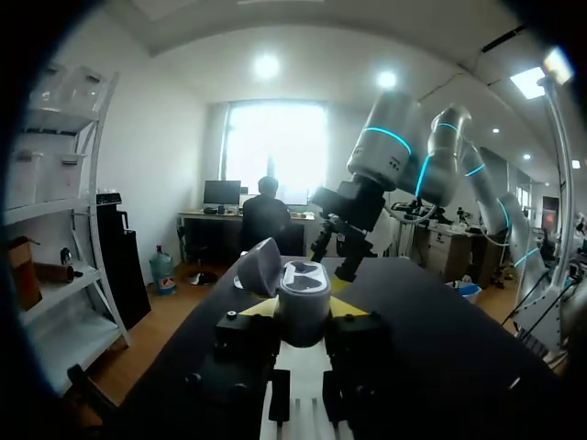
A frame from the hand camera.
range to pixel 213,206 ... 254 cm
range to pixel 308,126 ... 266 cm
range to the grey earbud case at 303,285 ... 9 cm
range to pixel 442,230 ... 152 cm
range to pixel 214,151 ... 266 cm
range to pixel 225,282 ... 48 cm
